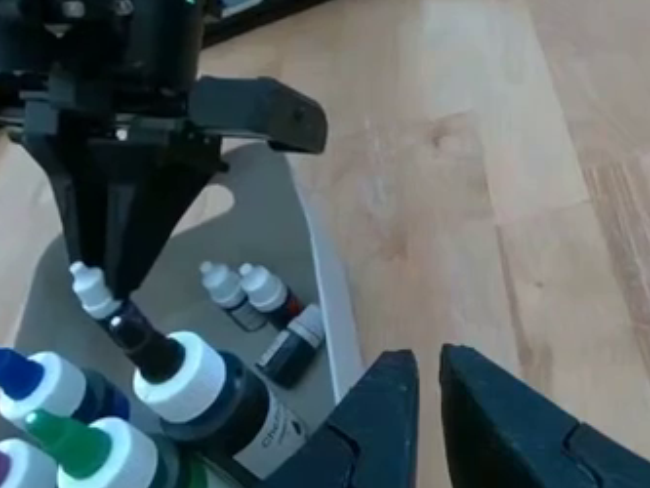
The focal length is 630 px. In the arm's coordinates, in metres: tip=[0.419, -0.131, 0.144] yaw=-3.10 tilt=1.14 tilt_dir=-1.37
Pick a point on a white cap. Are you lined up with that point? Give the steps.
White cap: pixel (182, 395)
Spot straight below the gripper: below the picture
Offset right in the picture ≈ -0.092 m
Offset up in the picture ≈ 0.046 m
Picture right, in the arm's axes = (cos(yaw), sin(yaw)) = (cos(-3.10), sin(-3.10)) = (-0.999, -0.042)
Picture up, in the arm's axes = (-sin(yaw), cos(yaw)) = (0.042, -0.999)
Move = offset right · picture right + offset up · picture up = -0.092 · (-0.999, -0.042) + 0.046 · (0.042, -0.999) = (0.094, -0.042) m
New position = tip + move = (0.419, -0.131) + (0.094, -0.042) = (0.513, -0.173) m
Distance to move = √(0.094² + (-0.042)²) = 0.103 m
Lined up (within 0.02 m)? 0.103 ≥ 0.02, so no
